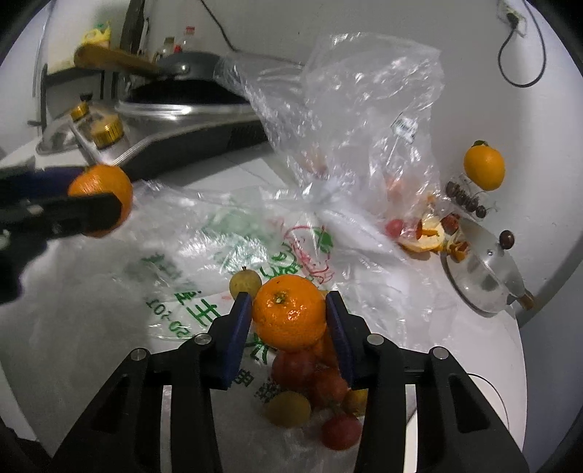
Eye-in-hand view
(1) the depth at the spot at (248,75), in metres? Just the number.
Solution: 0.313
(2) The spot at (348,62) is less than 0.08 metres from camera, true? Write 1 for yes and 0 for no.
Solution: 0
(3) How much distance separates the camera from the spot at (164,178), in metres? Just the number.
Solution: 0.258
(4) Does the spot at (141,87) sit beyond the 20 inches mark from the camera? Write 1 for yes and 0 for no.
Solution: 0
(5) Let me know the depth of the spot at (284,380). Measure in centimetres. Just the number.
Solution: 11.6
